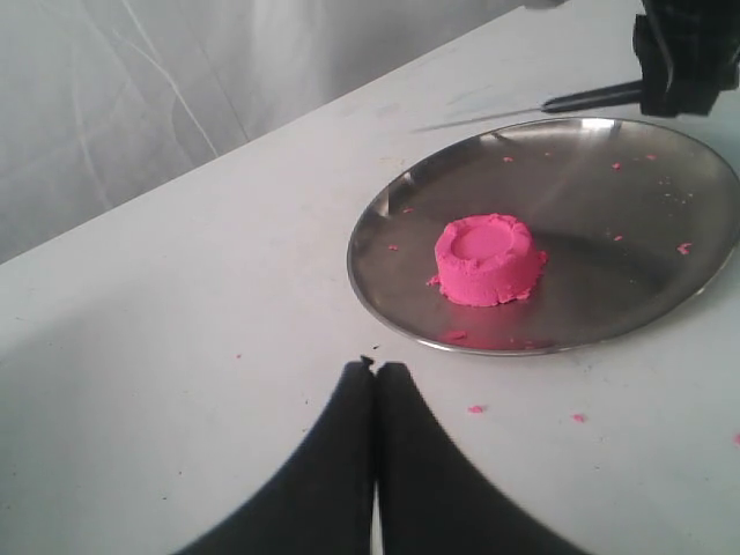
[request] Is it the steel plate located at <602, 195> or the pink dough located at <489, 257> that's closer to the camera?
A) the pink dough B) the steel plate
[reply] A) the pink dough
